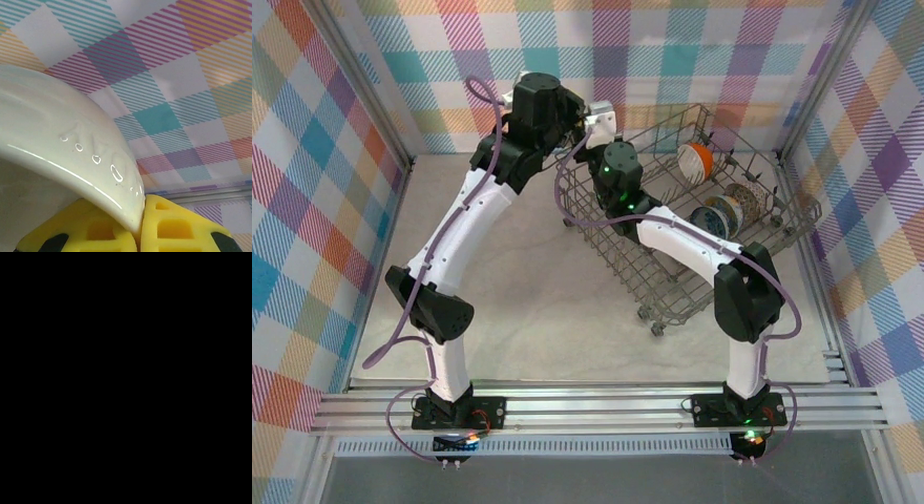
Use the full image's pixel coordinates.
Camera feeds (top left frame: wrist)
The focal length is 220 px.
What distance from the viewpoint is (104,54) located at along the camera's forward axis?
0.390 metres

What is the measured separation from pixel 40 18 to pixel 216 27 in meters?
0.279

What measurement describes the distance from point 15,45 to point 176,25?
28.6cm

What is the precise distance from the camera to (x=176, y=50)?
0.363 metres

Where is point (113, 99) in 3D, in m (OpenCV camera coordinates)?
(-0.028, -0.057, 0.472)

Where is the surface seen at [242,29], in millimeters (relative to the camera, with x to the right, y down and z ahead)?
(176, -147, 319)

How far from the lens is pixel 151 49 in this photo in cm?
36.8

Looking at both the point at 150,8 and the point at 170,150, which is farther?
the point at 170,150

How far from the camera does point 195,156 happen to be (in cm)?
58.9

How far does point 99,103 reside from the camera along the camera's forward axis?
0.486m

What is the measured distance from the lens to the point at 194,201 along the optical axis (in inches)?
28.87

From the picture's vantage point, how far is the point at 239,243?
604mm

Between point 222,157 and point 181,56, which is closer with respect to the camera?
point 181,56

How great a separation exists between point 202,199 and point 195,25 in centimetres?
58.3

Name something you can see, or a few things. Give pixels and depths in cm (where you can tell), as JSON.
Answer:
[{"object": "metal rail", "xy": [240, 187], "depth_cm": 66.6}, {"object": "plain white bowl", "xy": [46, 132]}]

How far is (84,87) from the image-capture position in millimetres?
456

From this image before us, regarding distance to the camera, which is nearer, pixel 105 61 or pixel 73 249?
pixel 73 249

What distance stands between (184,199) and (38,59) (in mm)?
628
